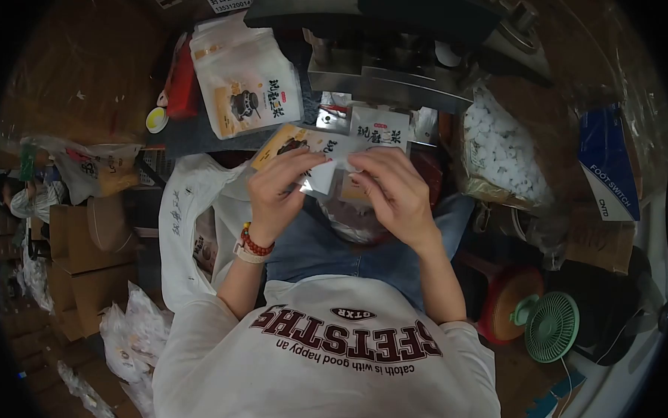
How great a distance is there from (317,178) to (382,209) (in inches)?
3.38

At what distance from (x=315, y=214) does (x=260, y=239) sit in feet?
0.860

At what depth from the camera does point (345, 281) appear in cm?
38.0

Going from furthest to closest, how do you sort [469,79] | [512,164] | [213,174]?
1. [213,174]
2. [512,164]
3. [469,79]

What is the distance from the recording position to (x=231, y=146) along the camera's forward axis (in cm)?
38.4

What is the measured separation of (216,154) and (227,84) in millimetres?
929

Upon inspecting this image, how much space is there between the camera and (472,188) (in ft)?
1.038

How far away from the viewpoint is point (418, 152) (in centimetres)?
56.1

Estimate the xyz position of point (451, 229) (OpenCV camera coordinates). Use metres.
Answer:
(0.289, 0.050, 0.514)

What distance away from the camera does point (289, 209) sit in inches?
10.79

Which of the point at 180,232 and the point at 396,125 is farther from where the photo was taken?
the point at 180,232

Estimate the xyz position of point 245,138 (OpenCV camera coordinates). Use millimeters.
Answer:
(-161, -130, 386)

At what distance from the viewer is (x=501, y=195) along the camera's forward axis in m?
0.310

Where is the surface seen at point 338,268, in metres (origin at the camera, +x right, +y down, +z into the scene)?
(0.009, 0.127, 0.479)

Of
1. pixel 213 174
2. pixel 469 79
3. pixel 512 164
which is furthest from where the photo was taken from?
pixel 213 174

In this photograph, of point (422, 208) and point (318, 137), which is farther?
point (318, 137)

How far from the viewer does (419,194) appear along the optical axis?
0.698 feet

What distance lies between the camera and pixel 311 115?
15.06 inches

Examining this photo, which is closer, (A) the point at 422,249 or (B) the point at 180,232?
(A) the point at 422,249

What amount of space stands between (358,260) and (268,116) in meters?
0.358

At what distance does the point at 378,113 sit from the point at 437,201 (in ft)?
1.091

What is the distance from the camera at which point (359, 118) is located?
1.112ft

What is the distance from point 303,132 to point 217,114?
0.180 meters
